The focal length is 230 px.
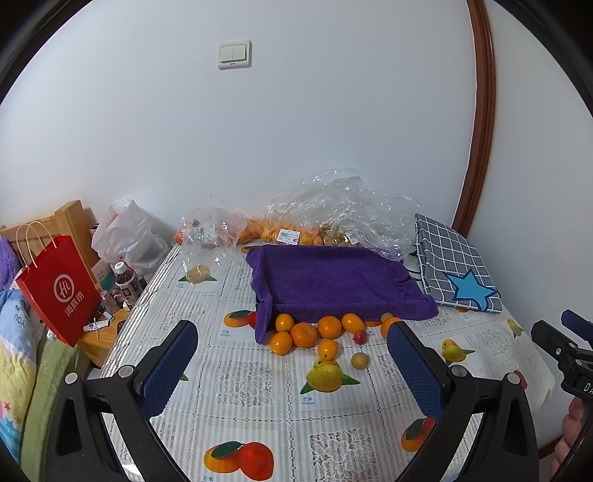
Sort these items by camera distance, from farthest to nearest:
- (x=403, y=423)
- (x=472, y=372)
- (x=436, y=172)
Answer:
(x=436, y=172) → (x=472, y=372) → (x=403, y=423)

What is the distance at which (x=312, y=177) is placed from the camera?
0.63m

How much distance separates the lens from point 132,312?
36.1 cm

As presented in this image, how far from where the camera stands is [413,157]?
1.959ft

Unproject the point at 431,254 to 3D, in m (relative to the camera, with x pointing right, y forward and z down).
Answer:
(0.365, 0.526, -0.005)

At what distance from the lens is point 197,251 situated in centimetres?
50.3

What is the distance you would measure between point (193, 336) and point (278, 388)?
0.23 m

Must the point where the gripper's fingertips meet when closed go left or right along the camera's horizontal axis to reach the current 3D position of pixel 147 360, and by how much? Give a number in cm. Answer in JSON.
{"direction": "left", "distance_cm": 5.6}

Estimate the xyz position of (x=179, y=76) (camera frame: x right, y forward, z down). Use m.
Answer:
(-0.319, 0.430, -0.504)

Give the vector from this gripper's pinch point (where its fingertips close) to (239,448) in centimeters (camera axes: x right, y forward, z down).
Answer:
(-6.4, 6.3, 19.3)

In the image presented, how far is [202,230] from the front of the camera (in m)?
0.53

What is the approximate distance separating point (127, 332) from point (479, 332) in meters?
0.70

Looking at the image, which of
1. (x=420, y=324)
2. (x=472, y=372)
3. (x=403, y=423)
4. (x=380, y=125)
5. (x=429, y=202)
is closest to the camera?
(x=403, y=423)

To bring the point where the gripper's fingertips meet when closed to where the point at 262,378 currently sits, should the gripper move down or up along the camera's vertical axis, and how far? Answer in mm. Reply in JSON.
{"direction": "down", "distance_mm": 135}

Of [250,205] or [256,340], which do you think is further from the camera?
[250,205]

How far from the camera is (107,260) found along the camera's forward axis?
51.8cm

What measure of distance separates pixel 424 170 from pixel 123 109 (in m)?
0.99

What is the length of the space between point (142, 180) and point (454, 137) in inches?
41.10

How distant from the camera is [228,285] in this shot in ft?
1.50

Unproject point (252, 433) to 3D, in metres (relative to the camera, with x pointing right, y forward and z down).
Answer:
(-0.051, 0.215, 0.217)

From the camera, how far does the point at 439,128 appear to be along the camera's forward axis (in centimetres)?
53.3

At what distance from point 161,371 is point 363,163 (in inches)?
26.82

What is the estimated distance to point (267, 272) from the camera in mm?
483

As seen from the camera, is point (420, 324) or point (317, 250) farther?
point (317, 250)

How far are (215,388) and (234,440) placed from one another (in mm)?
81

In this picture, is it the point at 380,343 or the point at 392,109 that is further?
the point at 392,109

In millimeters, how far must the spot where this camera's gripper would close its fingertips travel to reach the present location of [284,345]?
210
